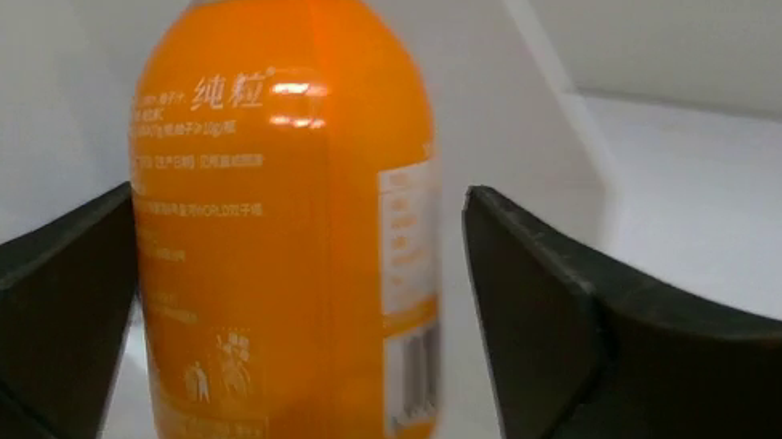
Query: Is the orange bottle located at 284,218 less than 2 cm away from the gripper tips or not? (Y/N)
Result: N
